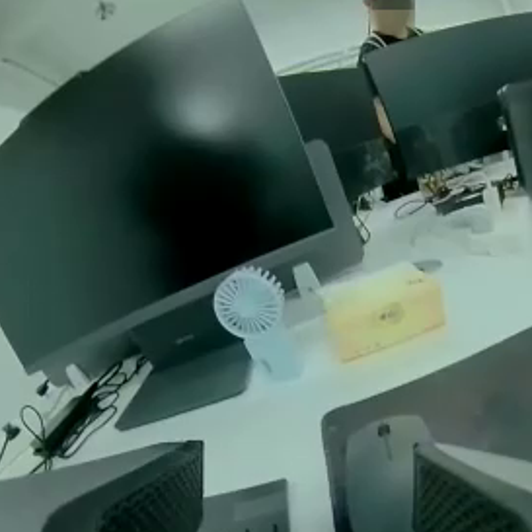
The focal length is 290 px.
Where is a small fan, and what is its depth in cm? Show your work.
Position in the image: (250, 295)
Endpoints: (226, 278), (295, 351)
Size in pixels = sqrt((295 - 226)**2 + (351 - 278)**2) = 100 px
Physical size ~ 10.7 cm
Distance from the camera = focal length * physical size / size in pixels = 290 * 10.7 / 100 = 31.0 cm
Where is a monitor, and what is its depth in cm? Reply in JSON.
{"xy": [437, 82], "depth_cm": 60.0}
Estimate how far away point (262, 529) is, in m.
0.16
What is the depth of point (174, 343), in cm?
44.0
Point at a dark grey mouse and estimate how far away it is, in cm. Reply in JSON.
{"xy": [375, 456], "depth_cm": 16.9}
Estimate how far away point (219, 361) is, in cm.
40.6
